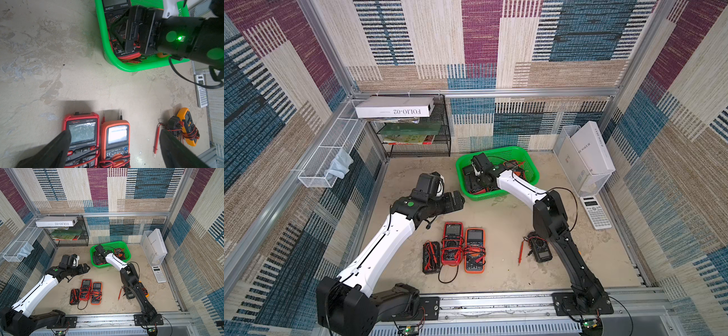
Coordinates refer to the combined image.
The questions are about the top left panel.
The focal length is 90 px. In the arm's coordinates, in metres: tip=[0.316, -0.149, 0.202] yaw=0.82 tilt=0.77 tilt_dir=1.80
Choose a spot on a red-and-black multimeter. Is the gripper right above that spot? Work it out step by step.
Red-and-black multimeter: pixel (116, 8)
Spot straight below the gripper: (84, 110)
Gap right in the image: about 0.050 m
Gap up in the image: about 0.232 m
Image right, in the arm's axes = (cos(yaw), sin(yaw)) = (cos(0.82), sin(0.82)) = (0.682, 0.731)
Image up, in the arm's axes = (-sin(yaw), cos(yaw)) = (-0.731, 0.682)
Move = gap right * image right + gap up * image up = 0.050 * (0.682, 0.731) + 0.232 * (-0.731, 0.682) = (-0.135, 0.195) m
New position = tip + move = (0.316, -0.149) + (-0.135, 0.195) = (0.181, 0.046) m
Distance to move = sqrt((-0.135)^2 + 0.195^2) = 0.237 m
Lined up (within 0.02 m)? 0.237 >= 0.02, so no
